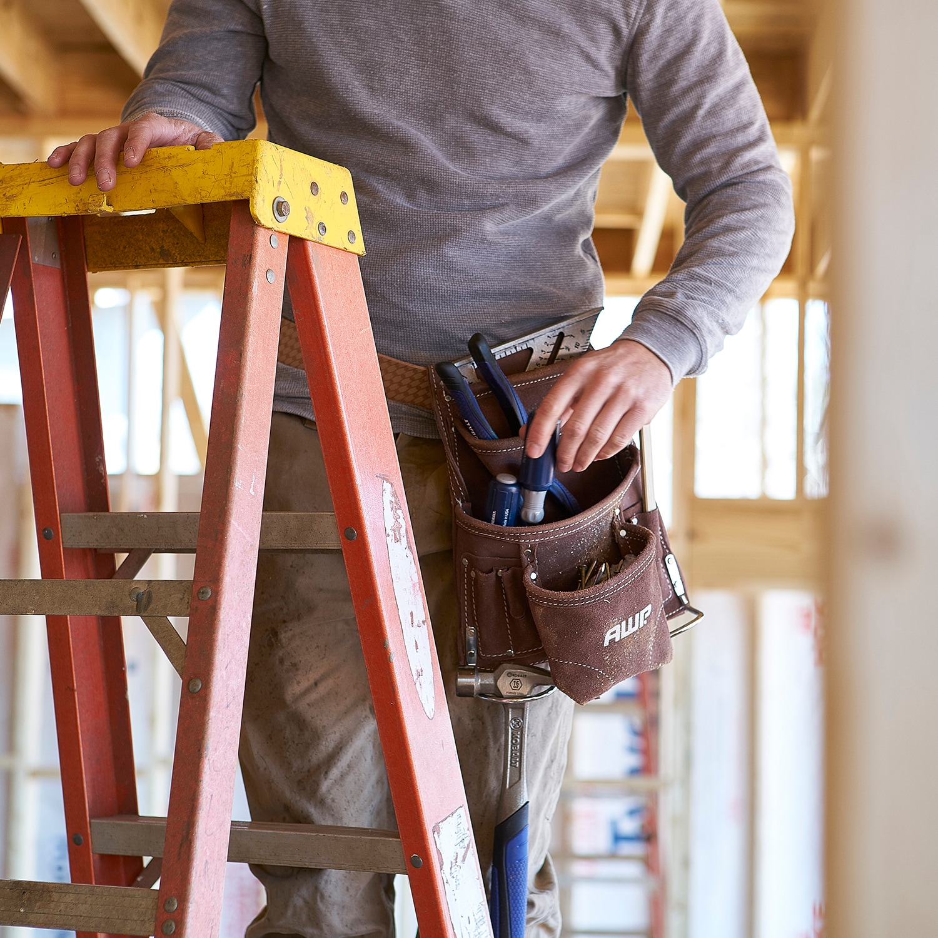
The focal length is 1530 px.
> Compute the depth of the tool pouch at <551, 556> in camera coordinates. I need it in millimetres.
1468 millimetres
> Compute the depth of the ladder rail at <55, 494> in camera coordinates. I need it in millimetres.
1410 millimetres
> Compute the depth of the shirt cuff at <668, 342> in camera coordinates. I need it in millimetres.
1375 millimetres
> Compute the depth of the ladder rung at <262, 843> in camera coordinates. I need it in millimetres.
1385 millimetres
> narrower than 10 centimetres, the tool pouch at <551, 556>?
No
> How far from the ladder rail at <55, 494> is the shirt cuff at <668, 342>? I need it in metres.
0.579 metres
